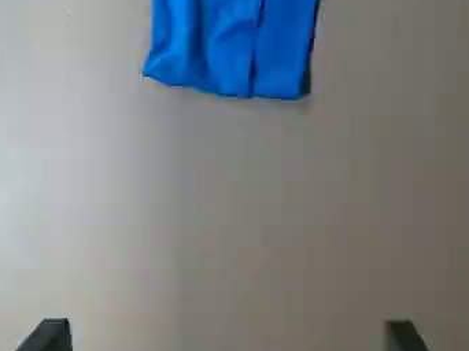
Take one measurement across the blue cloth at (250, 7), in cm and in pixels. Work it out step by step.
True size ≈ 16.8 cm
Endpoints: (154, 1), (316, 12)
Size in pixels = sqrt((316 - 154)^2 + (12 - 1)^2) = 162 px
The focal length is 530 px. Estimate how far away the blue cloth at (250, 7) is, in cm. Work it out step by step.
Distance from the camera = focal length * true size / size in pixels = 530 * 16.8 / 162 = 55.0 cm
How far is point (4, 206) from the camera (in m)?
0.604
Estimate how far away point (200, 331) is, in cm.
62.3
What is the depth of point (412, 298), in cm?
60.7
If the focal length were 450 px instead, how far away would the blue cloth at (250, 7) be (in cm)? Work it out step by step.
Distance from the camera = focal length * true size / size in pixels = 450 * 16.8 / 162 = 46.7 cm
